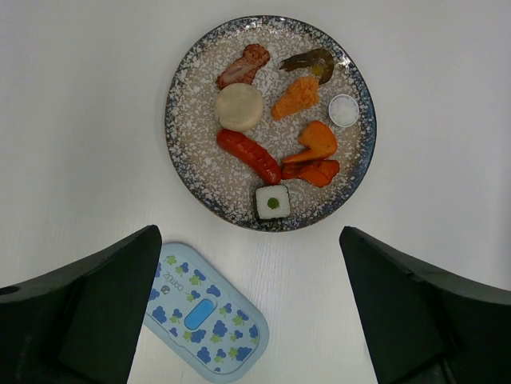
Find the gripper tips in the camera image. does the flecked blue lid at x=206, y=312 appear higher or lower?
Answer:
The flecked blue lid at x=206, y=312 is lower in the camera image.
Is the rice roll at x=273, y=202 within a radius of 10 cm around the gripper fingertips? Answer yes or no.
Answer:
no
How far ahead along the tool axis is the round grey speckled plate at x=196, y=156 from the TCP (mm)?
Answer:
202 mm ahead.
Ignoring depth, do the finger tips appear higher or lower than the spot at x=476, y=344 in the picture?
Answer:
The finger tips are higher in the picture.
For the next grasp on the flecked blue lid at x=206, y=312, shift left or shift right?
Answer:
My answer: left.
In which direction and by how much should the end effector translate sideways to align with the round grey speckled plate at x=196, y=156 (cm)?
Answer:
Maybe 7.3 cm left.
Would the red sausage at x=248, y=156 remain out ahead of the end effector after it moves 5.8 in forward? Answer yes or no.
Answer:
yes
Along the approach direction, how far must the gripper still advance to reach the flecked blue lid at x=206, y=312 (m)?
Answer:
Roughly 0.054 m ahead of the tips.
